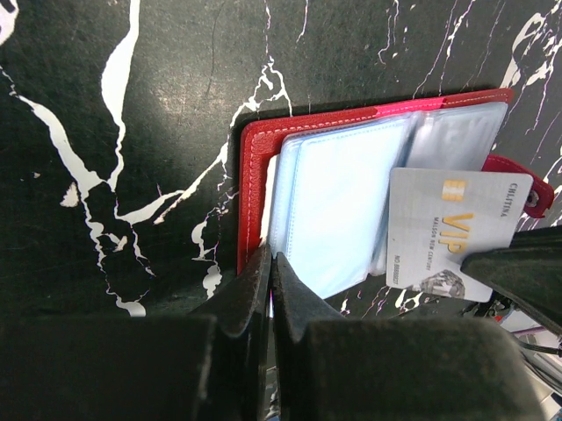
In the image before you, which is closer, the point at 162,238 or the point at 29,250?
the point at 29,250

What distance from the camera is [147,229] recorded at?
0.384ft

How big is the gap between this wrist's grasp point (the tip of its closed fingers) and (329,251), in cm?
3.1

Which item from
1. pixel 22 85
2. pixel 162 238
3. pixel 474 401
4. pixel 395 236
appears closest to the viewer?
pixel 474 401

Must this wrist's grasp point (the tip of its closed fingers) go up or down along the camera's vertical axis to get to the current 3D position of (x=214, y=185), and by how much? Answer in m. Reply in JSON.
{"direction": "up", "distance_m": 0.029}

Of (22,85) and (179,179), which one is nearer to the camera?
(22,85)

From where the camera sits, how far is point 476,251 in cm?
16.7

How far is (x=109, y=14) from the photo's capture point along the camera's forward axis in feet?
0.27

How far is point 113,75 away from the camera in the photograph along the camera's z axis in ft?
0.29

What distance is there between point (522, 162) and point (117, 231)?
272 mm

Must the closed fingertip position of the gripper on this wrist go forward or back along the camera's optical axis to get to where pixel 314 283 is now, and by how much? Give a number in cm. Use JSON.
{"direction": "forward", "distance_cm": 2.0}

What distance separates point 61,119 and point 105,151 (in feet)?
0.04

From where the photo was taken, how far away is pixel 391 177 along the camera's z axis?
0.16 m

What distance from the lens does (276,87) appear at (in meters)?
0.11

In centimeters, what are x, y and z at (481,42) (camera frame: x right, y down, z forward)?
(9.5, -7.8, 15.5)

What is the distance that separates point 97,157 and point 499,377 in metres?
0.10

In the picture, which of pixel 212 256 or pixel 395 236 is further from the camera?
pixel 395 236

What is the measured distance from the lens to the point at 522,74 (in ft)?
0.61

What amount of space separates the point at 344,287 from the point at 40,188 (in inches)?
5.73

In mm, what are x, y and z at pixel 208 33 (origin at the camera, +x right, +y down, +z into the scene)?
(-18, -50, 95)

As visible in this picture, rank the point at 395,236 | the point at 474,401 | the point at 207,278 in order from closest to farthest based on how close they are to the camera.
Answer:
the point at 474,401, the point at 207,278, the point at 395,236

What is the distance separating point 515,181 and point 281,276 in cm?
10.6

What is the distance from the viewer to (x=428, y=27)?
5.29 inches

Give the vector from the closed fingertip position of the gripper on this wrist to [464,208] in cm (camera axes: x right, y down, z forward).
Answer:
(8.8, -2.1, 0.6)

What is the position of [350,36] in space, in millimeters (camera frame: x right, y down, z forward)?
(26, -61, 118)

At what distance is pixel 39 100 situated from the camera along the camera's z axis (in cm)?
8.3

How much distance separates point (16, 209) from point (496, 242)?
0.614ft
